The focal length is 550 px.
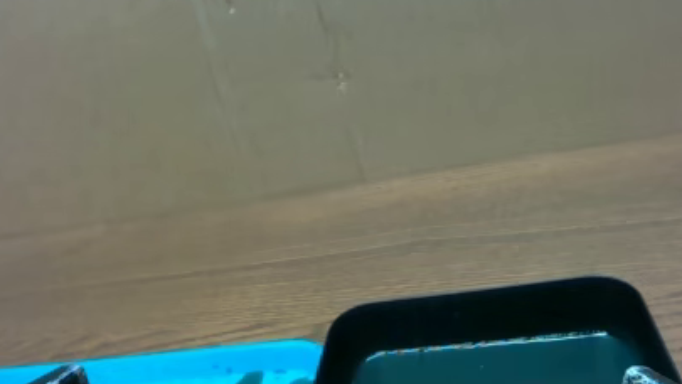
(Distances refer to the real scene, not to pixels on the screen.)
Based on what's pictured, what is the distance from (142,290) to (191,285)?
5.8 cm

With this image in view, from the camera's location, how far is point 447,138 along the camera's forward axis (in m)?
0.62

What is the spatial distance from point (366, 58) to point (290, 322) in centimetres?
30.8

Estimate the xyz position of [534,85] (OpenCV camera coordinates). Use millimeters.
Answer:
(207, -114, 579)

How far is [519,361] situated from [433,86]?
1.141ft

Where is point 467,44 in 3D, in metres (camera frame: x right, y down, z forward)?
(0.134, -0.156, 0.576)

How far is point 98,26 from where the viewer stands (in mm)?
658

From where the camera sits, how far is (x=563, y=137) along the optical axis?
0.60 meters

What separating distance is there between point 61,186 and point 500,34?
0.62 m

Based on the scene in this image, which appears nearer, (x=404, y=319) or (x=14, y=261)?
(x=404, y=319)

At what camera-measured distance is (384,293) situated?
0.45 meters

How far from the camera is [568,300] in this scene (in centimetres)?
33.4

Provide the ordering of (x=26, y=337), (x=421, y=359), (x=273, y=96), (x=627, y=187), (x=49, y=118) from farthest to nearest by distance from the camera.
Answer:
(x=49, y=118), (x=273, y=96), (x=26, y=337), (x=627, y=187), (x=421, y=359)

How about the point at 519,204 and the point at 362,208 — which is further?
the point at 362,208

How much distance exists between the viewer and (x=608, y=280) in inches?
12.58

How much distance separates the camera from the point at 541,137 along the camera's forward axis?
23.69 inches

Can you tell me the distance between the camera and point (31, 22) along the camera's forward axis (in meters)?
0.68

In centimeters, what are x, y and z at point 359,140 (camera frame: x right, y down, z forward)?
(2.3, -6.1, 64.9)

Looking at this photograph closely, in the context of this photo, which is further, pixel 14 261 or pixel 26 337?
pixel 14 261

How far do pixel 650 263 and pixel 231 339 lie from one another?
12.88 inches

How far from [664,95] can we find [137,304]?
1.895 feet

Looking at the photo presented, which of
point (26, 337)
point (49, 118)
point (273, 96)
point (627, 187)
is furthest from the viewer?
point (49, 118)

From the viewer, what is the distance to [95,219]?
78.8 centimetres
